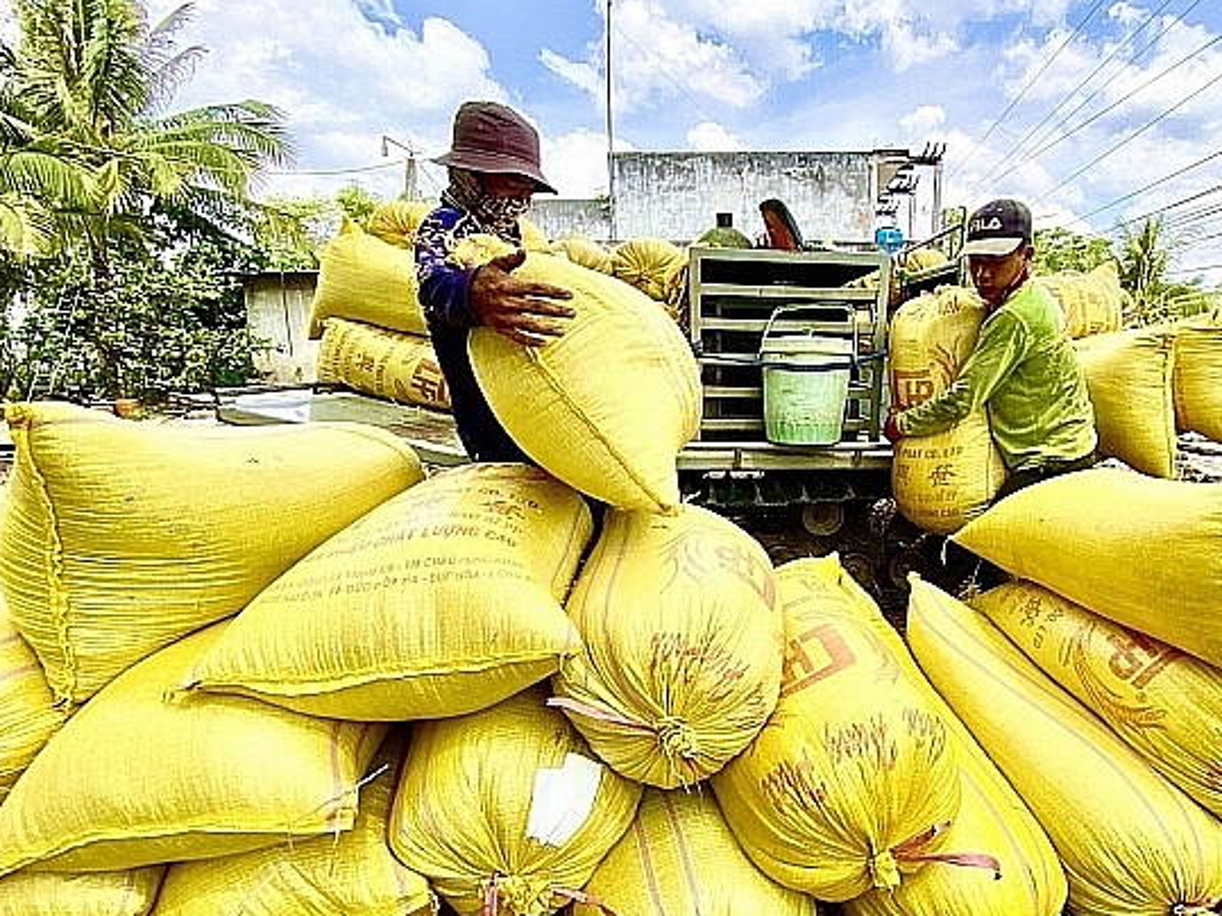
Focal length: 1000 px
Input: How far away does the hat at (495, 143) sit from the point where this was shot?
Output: 2.51 m or so.
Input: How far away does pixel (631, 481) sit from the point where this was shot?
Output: 2.08 m or so.
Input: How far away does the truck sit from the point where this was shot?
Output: 3.81 m or so.
